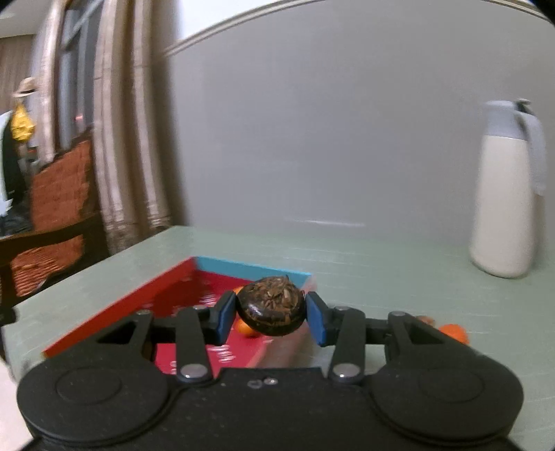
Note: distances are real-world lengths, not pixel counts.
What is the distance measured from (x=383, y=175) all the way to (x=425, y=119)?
0.459 ft

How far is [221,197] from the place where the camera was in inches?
25.89

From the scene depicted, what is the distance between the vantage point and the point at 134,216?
0.681m

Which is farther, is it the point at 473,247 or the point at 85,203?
the point at 85,203

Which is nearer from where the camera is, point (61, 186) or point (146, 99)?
point (146, 99)

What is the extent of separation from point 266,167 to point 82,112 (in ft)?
4.482

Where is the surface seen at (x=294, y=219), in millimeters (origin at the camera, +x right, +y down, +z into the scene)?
(53, -36, 574)

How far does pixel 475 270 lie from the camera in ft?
1.026

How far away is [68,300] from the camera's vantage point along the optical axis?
330 mm

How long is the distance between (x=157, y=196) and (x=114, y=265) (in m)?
0.292

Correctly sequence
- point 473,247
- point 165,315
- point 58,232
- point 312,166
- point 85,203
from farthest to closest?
point 85,203 → point 58,232 → point 312,166 → point 473,247 → point 165,315

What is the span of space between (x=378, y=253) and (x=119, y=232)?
680 mm

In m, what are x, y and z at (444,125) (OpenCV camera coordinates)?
(0.314, -0.199, 0.358)

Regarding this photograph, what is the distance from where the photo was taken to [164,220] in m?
0.719

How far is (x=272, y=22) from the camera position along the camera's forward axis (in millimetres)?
438

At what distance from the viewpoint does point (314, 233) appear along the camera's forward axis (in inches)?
21.96

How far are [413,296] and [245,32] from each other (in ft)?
2.113

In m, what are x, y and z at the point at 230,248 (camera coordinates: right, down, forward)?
(-0.078, 0.024, 0.505)

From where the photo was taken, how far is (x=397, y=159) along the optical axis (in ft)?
1.395

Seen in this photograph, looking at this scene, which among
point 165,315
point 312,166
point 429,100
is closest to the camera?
point 165,315

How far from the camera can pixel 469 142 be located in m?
0.342

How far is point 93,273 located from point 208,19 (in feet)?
2.324

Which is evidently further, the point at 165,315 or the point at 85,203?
the point at 85,203
